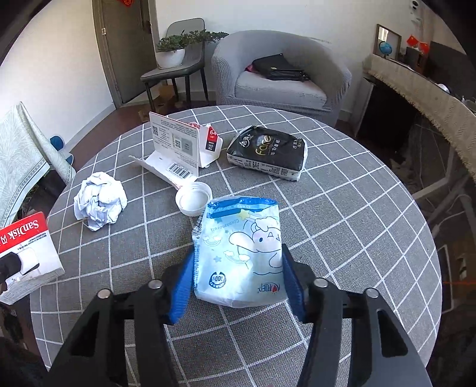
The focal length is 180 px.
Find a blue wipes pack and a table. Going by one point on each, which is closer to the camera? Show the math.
Blue wipes pack: at (238, 253), depth ≈ 11.0 cm
Table: at (357, 226), depth ≈ 13.6 cm
Depths: 11.0 < 13.6
Closer to the camera: blue wipes pack
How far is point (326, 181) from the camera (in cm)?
16.9
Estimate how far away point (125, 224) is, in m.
0.143
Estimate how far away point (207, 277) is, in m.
0.100
